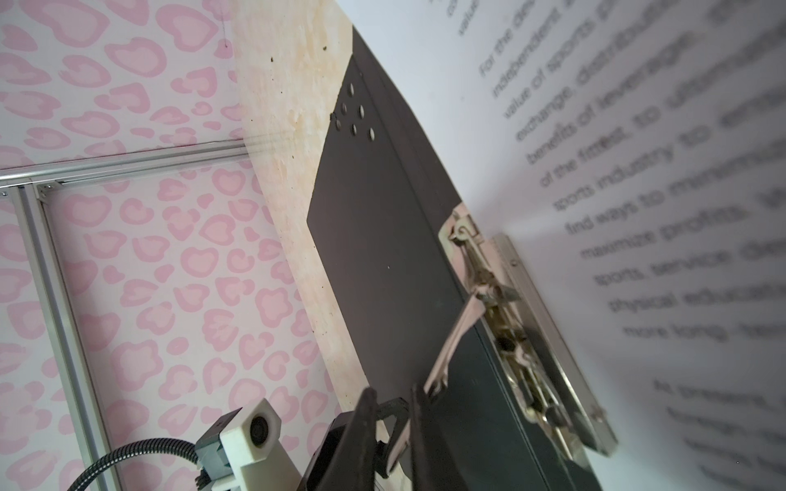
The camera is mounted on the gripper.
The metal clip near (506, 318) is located 2 inches from the end effector's fingertips.
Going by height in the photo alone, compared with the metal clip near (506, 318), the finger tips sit lower.
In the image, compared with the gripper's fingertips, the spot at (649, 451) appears lower.
